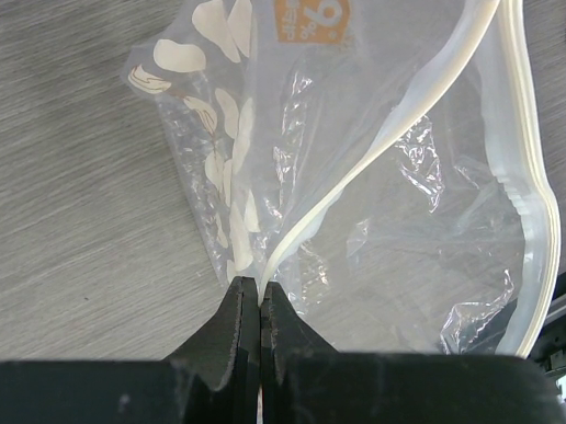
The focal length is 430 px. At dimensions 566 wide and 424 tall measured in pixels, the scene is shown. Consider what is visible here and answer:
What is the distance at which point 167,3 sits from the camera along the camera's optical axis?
0.291 meters

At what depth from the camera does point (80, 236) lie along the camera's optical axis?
0.986ft

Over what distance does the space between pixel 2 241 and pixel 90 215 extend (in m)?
0.060

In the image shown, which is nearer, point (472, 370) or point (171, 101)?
point (472, 370)

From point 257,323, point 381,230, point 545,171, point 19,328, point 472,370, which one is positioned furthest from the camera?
point 545,171

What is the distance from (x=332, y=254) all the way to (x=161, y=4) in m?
0.227

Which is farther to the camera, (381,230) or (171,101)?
(381,230)

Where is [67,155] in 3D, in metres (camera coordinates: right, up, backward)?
(-0.146, 0.039, -0.288)

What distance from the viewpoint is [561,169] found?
435 millimetres

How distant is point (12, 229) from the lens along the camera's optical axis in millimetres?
285

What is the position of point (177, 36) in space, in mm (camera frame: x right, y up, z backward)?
(-71, 117, -291)

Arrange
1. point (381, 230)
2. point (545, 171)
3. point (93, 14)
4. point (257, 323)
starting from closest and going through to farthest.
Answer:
point (257, 323) < point (93, 14) < point (381, 230) < point (545, 171)

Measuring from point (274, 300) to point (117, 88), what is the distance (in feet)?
0.760

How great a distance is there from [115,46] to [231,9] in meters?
0.081

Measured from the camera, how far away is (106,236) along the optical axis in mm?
307

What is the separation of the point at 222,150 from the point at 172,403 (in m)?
0.283

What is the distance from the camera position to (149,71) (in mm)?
292

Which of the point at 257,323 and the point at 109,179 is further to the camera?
the point at 109,179

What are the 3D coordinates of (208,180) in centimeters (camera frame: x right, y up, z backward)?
(-5.5, 2.3, -31.7)

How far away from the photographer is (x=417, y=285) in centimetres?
39.7

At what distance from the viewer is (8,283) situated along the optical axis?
0.290 m

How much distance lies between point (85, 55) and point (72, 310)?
0.589 ft

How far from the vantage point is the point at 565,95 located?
0.418 metres
